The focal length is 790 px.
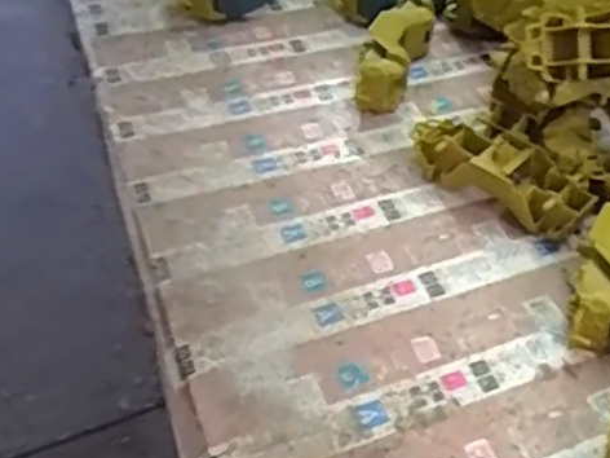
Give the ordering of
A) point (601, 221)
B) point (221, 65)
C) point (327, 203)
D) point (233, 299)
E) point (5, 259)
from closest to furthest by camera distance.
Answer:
1. point (601, 221)
2. point (233, 299)
3. point (327, 203)
4. point (221, 65)
5. point (5, 259)

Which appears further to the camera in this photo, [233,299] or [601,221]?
[233,299]

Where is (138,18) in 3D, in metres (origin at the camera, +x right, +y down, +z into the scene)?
(-0.188, -0.253, 1.017)

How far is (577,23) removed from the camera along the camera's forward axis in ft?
1.965

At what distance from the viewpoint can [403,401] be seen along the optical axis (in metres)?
0.556

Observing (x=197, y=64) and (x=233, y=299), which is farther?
(x=197, y=64)

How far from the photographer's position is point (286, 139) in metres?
0.795

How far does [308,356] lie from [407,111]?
325 mm

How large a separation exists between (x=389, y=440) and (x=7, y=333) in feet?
4.349

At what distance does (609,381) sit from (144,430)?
105.0 cm

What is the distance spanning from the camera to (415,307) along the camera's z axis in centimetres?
62.1

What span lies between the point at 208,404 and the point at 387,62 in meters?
0.377

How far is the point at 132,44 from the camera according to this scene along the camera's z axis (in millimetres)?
966

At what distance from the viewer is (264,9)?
985 mm

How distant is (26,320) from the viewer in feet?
5.714

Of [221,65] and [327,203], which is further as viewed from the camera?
[221,65]

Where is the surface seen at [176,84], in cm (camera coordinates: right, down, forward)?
(-12.8, -15.5, 89.5)

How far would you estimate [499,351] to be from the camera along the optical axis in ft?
1.885

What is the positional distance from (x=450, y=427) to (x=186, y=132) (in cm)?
42.6

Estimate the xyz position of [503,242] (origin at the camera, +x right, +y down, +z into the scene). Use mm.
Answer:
(169, 12, 657)

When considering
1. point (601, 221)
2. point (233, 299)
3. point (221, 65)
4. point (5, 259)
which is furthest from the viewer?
point (5, 259)

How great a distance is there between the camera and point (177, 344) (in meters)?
0.621

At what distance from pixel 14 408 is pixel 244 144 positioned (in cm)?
93.6
